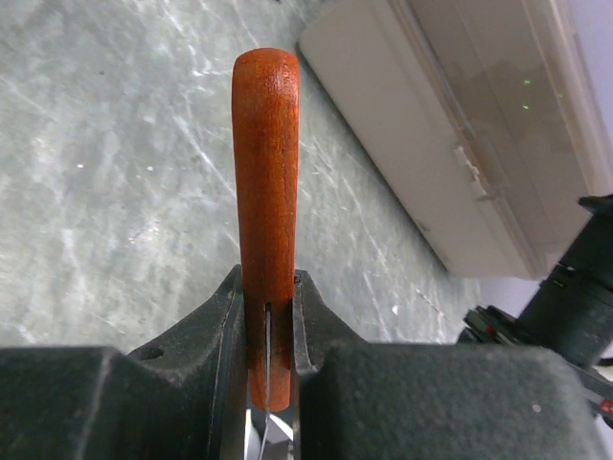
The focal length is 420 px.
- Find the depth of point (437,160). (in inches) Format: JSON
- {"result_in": 17.7}
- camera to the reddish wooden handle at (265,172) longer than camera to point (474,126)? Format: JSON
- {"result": false}
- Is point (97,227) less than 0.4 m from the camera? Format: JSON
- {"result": true}
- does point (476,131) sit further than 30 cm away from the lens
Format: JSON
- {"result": true}
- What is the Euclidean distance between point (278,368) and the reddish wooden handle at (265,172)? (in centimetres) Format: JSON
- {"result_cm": 6.4}
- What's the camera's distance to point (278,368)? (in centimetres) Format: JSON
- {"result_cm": 12.7}
